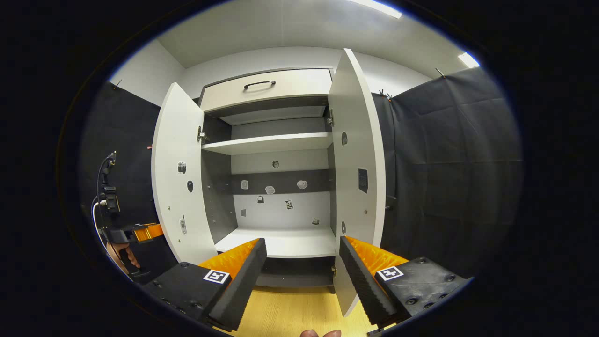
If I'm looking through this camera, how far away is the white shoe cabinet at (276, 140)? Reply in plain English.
From the lens, the white shoe cabinet at (276, 140) is about 405 mm away.

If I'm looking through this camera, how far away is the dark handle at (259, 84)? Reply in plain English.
From the lens, the dark handle at (259, 84) is about 352 mm away.

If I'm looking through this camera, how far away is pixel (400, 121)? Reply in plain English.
From the lens, pixel (400, 121) is about 669 mm away.

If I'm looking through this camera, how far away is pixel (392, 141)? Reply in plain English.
From the lens, pixel (392, 141) is about 739 mm away.

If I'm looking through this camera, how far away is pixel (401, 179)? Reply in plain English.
From the lens, pixel (401, 179) is about 708 mm away.

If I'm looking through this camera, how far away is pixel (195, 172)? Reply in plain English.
From the lens, pixel (195, 172) is about 368 mm away.

